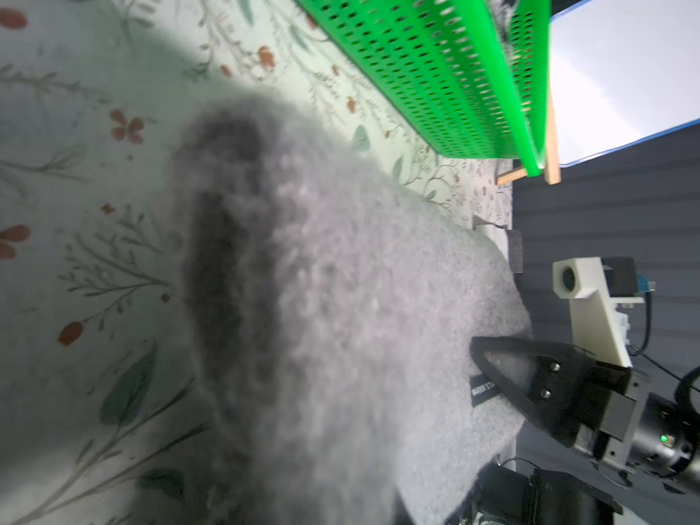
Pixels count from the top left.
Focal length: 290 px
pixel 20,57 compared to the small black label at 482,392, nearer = pixel 20,57
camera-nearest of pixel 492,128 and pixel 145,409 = pixel 145,409
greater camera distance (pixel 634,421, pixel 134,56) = pixel 634,421
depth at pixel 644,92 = 44cm
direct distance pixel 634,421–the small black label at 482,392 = 9cm
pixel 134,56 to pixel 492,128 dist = 25cm
